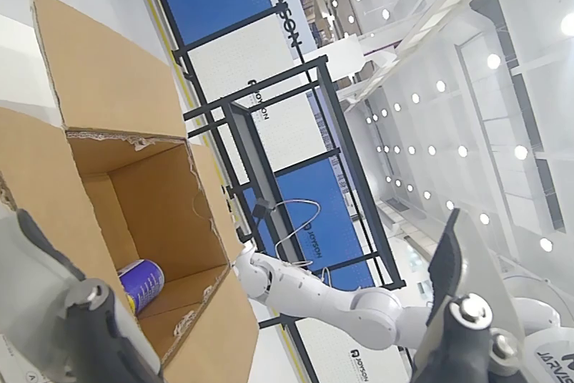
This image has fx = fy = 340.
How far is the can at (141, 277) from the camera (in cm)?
49.0
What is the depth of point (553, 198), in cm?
468.9
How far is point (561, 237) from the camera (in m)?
4.670
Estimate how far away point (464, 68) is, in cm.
502.6
